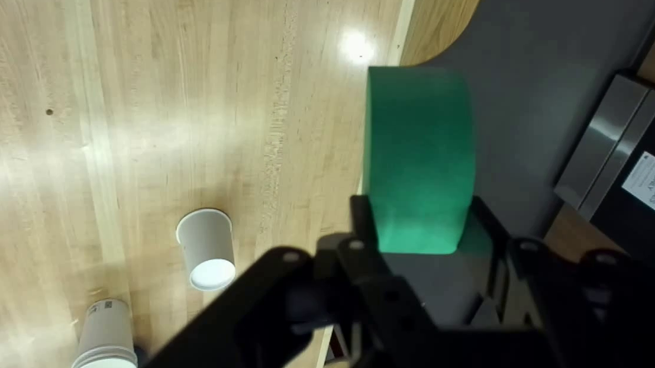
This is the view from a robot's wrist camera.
Question: So how far is point 396,344 from point 593,144 in meters? Leave out the unit.
Answer: 3.06

Question: Determine whether point 516,47 or point 396,344 is closer to the camera.
Answer: point 396,344

Question: From the camera's viewpoint, is point 477,45 closer in than the green half-round block located at 422,159?
Answer: No

Question: Checking: how far is point 22,98 from my camera right now in meters? Leave out the unit.
Answer: 0.47

Question: depth from camera for point 593,144
Answer in meters. Leave out the unit.
Answer: 2.65

